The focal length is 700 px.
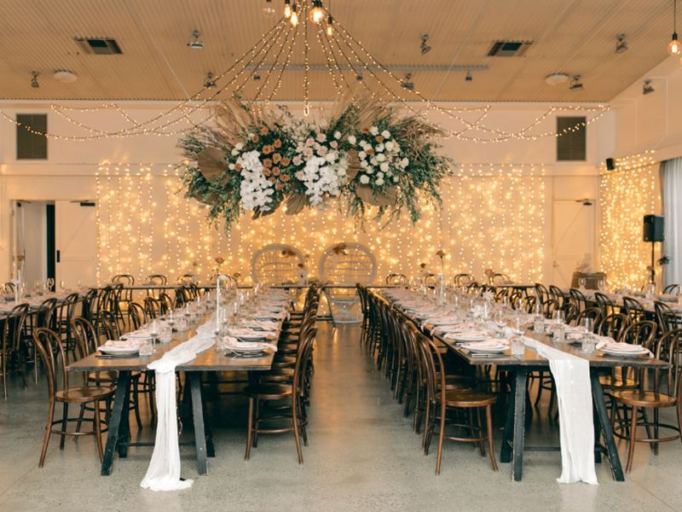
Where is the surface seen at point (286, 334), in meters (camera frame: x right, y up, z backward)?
(-0.61, -0.89, -7.91)

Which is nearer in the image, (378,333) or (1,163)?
(378,333)

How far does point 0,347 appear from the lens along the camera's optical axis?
25.0 ft

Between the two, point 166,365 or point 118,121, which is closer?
point 166,365

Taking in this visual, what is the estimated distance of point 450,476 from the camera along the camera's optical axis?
14.7 feet

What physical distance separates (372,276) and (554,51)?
19.0ft

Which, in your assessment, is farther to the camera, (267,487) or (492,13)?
(492,13)

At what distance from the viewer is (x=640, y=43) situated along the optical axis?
11.0m

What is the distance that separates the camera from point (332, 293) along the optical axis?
1393 centimetres

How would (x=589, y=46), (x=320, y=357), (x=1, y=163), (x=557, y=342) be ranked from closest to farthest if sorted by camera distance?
(x=557, y=342)
(x=320, y=357)
(x=589, y=46)
(x=1, y=163)

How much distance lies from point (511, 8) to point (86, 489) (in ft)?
26.5

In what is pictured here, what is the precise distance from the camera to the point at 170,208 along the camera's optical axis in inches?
594

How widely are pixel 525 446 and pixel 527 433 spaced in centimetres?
77

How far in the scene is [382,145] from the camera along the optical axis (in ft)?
14.8

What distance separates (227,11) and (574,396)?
7.29 meters

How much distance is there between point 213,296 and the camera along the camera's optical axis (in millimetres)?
9534

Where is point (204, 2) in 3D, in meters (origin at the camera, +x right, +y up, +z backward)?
(-1.82, 3.35, -9.30)

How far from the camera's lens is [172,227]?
15.1 m

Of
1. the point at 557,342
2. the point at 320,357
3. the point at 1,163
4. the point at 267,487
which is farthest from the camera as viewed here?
the point at 1,163

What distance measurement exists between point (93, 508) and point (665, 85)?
12052 mm

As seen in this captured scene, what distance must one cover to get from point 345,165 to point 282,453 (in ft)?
6.79

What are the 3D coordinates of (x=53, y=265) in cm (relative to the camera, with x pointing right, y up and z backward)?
(-720, -25, -1747)

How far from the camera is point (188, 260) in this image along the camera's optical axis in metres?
15.1
